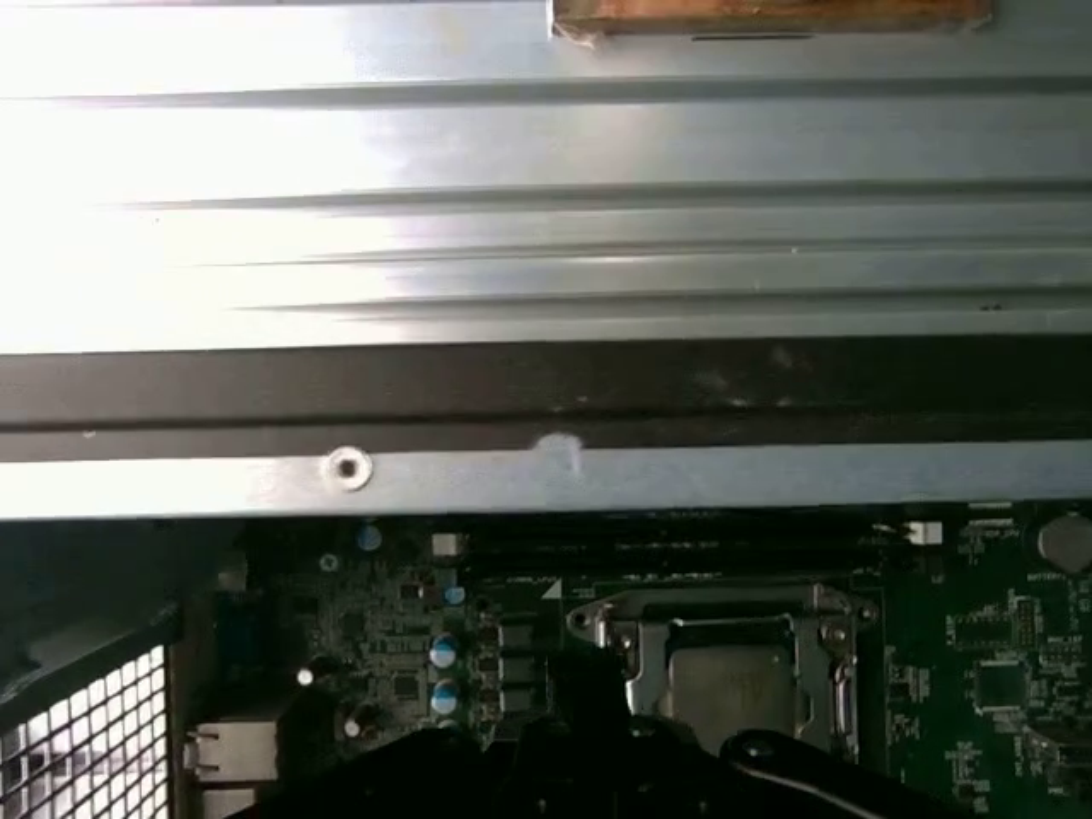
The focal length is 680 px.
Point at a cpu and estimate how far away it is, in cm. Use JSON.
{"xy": [734, 685], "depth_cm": 21.4}
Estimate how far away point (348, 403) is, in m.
0.073
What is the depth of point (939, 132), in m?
0.249
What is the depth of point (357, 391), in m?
0.073
